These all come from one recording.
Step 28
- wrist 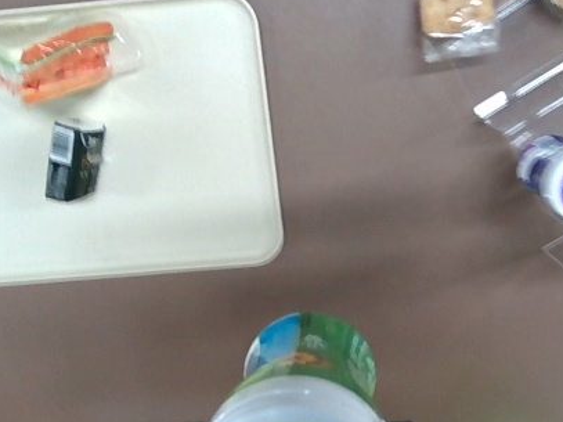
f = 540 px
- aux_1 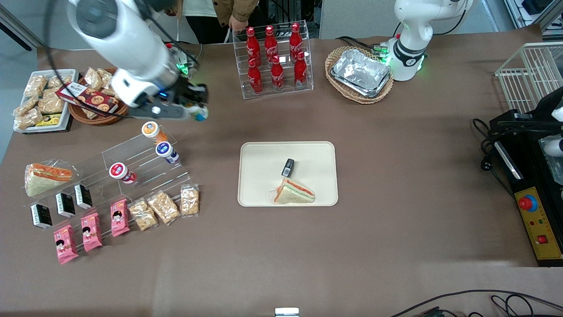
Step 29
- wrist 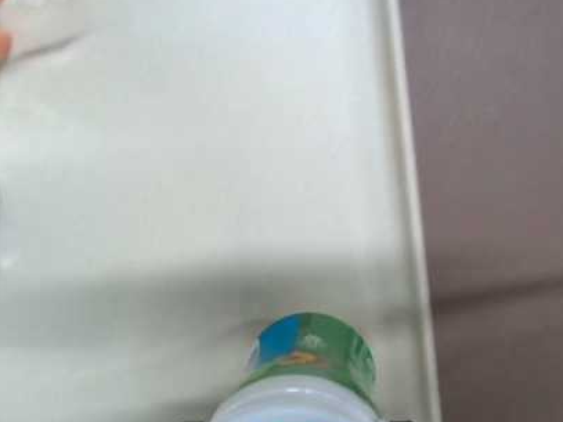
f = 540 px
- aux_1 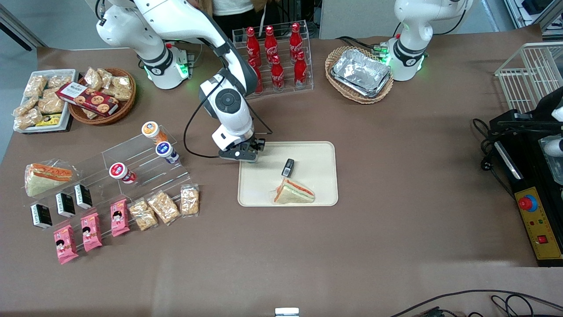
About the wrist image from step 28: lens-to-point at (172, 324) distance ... 60.8 cm
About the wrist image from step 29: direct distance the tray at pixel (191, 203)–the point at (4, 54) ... 8.9 cm
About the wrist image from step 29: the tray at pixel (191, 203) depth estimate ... 21.9 cm
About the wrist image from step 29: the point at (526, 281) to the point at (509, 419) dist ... 6.1 cm
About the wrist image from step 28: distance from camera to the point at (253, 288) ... 58.6 cm
